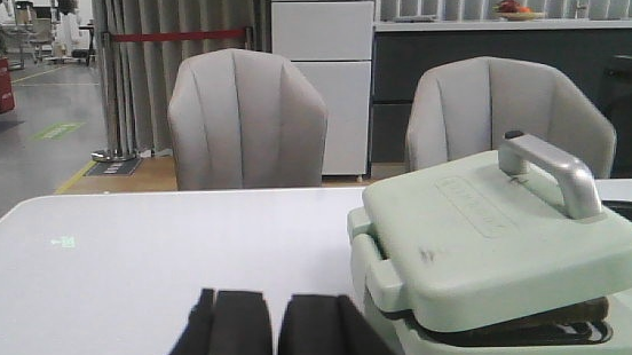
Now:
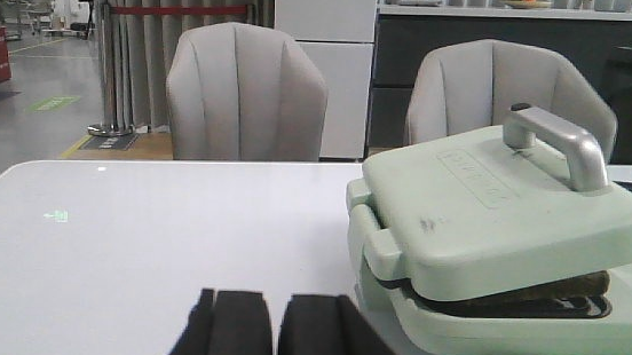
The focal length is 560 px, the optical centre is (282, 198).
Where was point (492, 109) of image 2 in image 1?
[491, 127]
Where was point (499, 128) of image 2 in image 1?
[495, 154]
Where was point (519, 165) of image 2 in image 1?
[515, 192]
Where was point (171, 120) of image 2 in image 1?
[174, 147]
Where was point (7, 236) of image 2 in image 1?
[17, 276]
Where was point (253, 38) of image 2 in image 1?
[252, 63]
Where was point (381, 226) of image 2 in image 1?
[383, 256]
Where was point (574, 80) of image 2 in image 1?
[570, 94]
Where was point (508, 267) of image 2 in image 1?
[508, 297]
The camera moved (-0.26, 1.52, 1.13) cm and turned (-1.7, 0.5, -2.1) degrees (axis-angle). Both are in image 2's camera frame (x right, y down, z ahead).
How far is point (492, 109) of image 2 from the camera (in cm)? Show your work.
In image 1: (491, 127)
Lens distortion: small
With the camera's turn undone = (491, 127) rotated by (1.7, -0.5, 2.1) degrees = (489, 118)
Shift in y = 118 - 109 = 9 px, too small to triangulate
Depth ≈ 140.3 cm
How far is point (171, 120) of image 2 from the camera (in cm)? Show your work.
In image 1: (174, 147)
Lens distortion: small
With the camera's turn undone = (174, 147) rotated by (1.7, -0.5, 2.1) degrees = (171, 126)
Shift in y = 126 - 120 = 6 px, too small to triangulate
Depth ≈ 160.8 cm
